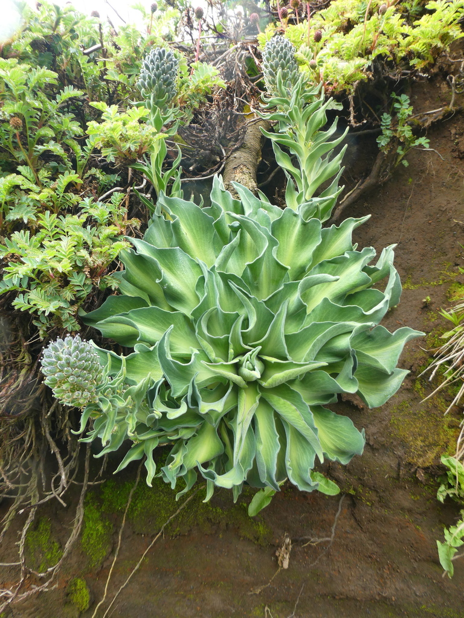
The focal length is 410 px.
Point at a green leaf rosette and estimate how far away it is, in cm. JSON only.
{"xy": [249, 340], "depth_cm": 54.0}
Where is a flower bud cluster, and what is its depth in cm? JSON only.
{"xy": [72, 370], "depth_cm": 41.3}
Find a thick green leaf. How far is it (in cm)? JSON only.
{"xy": [293, 413], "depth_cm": 48.0}
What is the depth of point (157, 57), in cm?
62.0
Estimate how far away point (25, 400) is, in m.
0.60
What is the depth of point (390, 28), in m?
0.78
